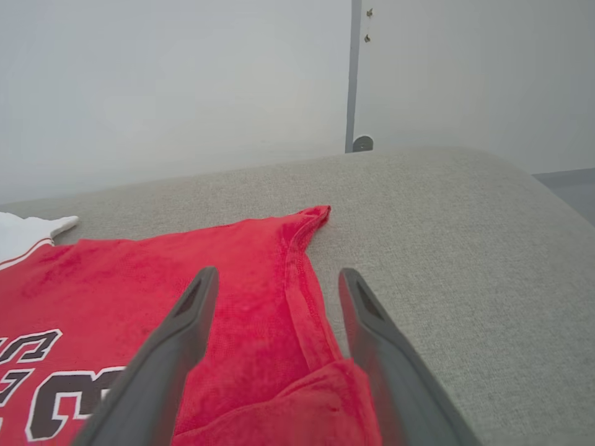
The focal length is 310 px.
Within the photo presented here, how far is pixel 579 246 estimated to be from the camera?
265 mm

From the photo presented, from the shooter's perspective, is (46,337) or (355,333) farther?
(46,337)

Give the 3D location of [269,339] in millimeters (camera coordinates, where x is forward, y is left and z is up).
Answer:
(203, 19, -78)

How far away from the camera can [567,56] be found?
577mm

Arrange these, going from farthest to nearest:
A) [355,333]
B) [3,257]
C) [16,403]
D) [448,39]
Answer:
[448,39], [3,257], [16,403], [355,333]

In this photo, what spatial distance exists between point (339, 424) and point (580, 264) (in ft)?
0.77

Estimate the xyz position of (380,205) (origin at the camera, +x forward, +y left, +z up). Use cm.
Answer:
(31.4, -8.2, 1.7)

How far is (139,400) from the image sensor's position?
5.9 centimetres

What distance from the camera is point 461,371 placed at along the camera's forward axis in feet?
0.64

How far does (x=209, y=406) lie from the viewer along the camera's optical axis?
6.94 inches

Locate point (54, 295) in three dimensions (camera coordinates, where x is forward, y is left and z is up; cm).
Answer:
(23.9, 20.7, -6.2)

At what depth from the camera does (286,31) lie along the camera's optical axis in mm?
472

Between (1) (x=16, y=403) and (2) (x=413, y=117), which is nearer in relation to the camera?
(1) (x=16, y=403)

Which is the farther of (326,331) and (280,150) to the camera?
(280,150)

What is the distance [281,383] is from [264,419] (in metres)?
0.03

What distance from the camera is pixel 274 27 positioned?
1.528 ft

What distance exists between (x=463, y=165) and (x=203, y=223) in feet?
1.01

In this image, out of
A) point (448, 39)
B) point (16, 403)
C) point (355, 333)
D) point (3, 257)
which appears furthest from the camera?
point (448, 39)

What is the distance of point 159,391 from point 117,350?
0.18m

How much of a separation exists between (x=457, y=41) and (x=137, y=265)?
0.61m

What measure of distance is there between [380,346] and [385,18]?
566 mm

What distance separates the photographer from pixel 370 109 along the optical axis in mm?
590

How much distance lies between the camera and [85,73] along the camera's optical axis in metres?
0.46
